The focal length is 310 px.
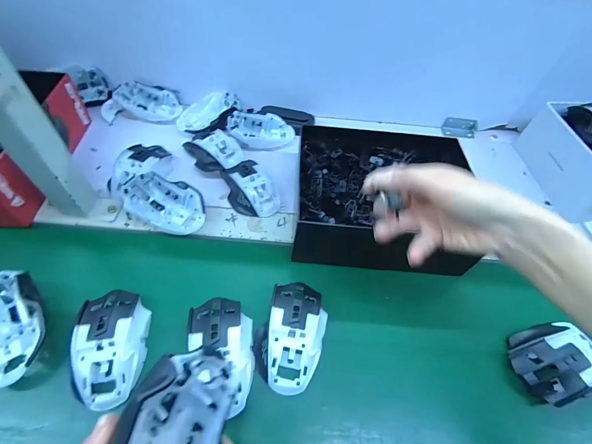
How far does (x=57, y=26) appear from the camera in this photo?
1.613 ft

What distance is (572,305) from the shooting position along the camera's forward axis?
0.768 feet

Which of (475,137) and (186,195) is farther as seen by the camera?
(475,137)

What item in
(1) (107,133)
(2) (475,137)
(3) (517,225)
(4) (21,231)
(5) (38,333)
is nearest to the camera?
(3) (517,225)

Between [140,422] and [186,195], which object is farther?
[186,195]

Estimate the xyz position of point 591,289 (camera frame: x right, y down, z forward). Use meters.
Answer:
(0.202, 0.046, 0.222)

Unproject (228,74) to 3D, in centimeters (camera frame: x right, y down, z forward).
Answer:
(-13.6, -29.6, 61.2)

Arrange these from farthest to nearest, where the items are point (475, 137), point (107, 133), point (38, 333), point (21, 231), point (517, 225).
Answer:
point (475, 137)
point (107, 133)
point (21, 231)
point (38, 333)
point (517, 225)

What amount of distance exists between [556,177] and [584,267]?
1.235 feet

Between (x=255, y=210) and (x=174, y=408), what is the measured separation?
273 mm

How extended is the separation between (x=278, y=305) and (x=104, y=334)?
17.6 centimetres

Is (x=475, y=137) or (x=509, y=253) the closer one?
(x=509, y=253)

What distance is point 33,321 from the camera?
29.5 centimetres

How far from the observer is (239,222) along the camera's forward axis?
0.43 metres

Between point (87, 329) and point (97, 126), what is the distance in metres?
0.38

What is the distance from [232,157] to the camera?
0.47 meters

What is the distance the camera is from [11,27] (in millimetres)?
437

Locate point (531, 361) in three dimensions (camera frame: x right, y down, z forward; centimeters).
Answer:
(24.9, 14.8, 34.1)

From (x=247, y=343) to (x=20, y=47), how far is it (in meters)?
0.56

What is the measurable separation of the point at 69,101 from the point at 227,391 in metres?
0.51

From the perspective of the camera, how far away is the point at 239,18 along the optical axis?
0.61m

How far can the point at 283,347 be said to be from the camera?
0.32 metres

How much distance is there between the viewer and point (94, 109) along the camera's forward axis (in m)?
0.53
